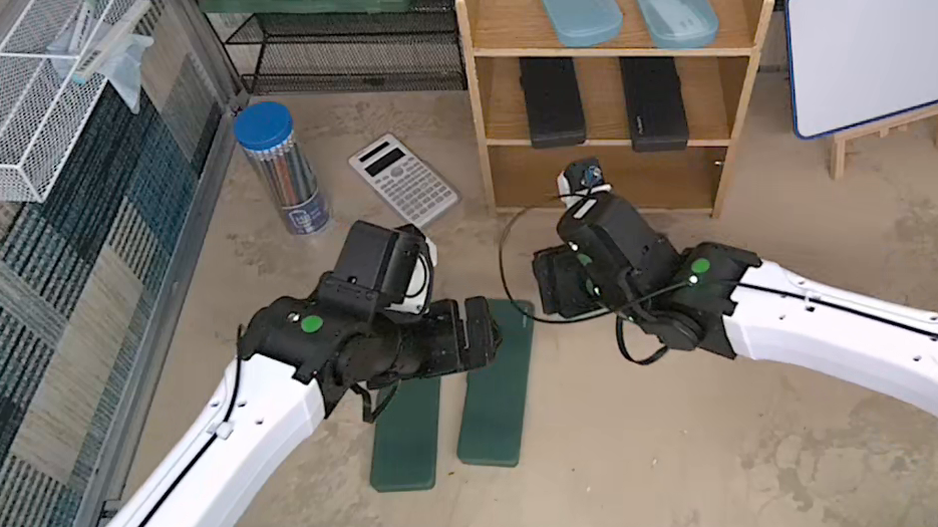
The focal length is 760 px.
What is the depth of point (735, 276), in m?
0.59
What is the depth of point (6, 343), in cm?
77.2
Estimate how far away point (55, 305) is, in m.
0.84
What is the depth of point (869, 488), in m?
0.84
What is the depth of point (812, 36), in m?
0.99
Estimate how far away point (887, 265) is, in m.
1.01
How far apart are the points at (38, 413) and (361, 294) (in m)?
0.48
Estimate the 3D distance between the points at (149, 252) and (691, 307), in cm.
80.7
